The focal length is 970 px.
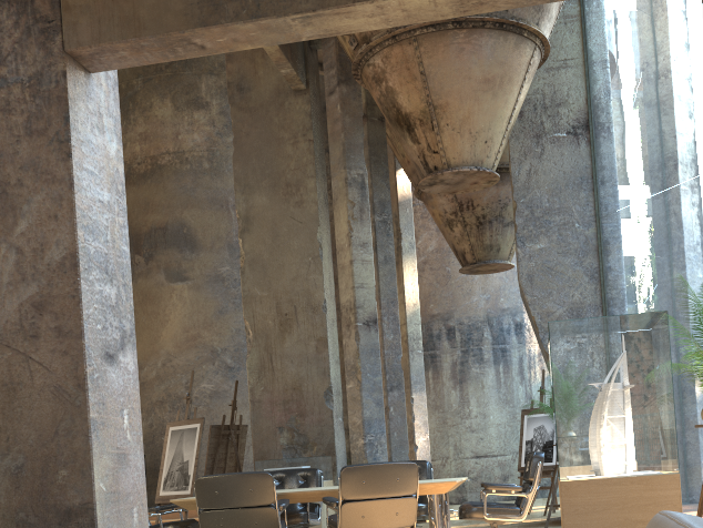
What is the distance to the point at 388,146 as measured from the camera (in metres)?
16.8

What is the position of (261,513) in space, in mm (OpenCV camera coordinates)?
(-701, 1895, 7316)

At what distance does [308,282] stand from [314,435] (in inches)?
76.6

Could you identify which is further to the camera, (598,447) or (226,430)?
(598,447)

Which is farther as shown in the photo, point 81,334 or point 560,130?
point 560,130

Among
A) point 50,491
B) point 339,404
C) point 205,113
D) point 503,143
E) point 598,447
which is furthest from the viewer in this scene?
point 598,447

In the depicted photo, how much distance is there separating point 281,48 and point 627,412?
24604 millimetres

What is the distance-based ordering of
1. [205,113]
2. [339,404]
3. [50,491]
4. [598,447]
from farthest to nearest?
[598,447] > [205,113] > [339,404] > [50,491]

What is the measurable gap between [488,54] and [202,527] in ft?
17.0

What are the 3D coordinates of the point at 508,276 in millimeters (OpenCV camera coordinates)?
(2986, 248, 18810)

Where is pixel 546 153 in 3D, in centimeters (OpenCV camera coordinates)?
(227, -125, 1177)

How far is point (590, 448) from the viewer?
32.3 meters

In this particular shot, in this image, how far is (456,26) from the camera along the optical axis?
954 cm

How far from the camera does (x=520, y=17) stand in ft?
31.9

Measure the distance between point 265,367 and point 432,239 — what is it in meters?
7.27

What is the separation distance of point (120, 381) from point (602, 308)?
6903mm

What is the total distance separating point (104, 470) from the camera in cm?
551

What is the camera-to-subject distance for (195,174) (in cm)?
2030

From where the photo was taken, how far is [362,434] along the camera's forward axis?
36.7ft

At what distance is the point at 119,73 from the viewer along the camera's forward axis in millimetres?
21087

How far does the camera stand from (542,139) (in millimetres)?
11817

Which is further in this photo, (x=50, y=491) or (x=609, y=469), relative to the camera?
(x=609, y=469)

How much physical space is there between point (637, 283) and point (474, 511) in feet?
153
